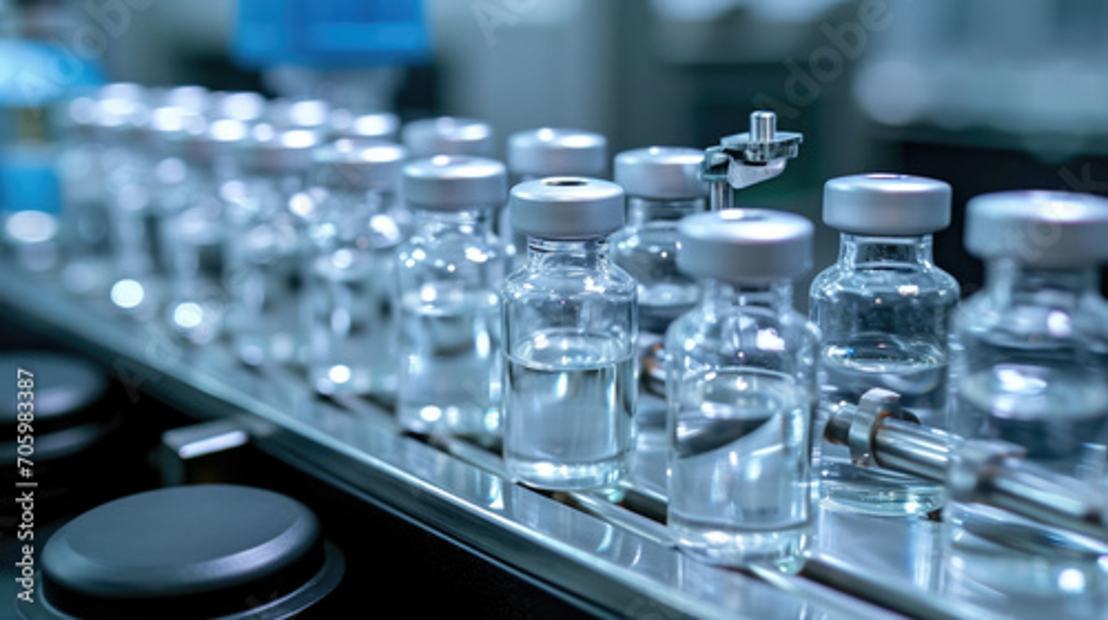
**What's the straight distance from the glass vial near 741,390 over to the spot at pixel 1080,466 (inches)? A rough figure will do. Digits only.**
2

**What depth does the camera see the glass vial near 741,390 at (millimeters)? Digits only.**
299

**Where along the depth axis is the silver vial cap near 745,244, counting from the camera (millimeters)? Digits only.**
278

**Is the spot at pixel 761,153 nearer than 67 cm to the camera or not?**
yes

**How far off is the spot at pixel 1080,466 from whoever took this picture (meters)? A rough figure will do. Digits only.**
0.28

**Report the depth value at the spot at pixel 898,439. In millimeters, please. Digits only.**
303

